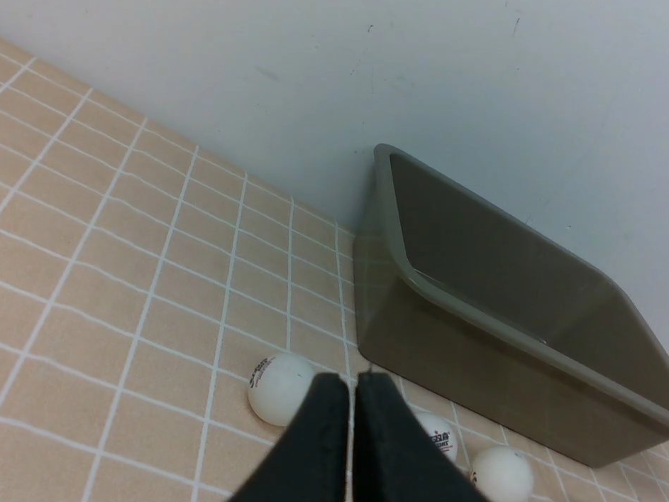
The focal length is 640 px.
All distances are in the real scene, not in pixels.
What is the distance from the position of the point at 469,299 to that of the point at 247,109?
0.927 feet

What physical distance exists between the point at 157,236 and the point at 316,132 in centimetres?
20.0

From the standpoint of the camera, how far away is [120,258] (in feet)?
1.318

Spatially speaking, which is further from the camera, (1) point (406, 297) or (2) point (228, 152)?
(2) point (228, 152)

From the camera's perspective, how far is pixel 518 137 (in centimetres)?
58.3

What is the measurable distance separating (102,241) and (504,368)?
282 millimetres

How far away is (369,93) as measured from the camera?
1.839 feet

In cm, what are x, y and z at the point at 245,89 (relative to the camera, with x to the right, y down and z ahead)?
(-7.7, -14.0, 55.8)

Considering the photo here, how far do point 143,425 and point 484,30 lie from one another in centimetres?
40.7

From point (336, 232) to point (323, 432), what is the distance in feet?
1.674

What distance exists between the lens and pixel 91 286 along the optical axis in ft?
1.213

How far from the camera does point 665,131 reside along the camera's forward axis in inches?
22.82

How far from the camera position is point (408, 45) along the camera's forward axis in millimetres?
538

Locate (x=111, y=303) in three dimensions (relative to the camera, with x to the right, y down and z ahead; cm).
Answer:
(-12.7, 3.0, 36.7)

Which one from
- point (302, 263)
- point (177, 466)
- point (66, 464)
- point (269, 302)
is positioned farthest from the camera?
point (302, 263)

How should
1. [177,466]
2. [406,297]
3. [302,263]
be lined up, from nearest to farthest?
[177,466] < [406,297] < [302,263]

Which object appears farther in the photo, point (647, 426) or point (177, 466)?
point (647, 426)

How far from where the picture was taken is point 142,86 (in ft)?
1.824

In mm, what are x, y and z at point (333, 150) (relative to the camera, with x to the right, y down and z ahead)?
(-1, -92, 588)

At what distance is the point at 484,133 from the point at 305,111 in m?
0.163

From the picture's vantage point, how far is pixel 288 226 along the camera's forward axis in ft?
1.823

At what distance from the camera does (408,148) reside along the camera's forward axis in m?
0.588

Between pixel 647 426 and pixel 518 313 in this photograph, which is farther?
pixel 518 313
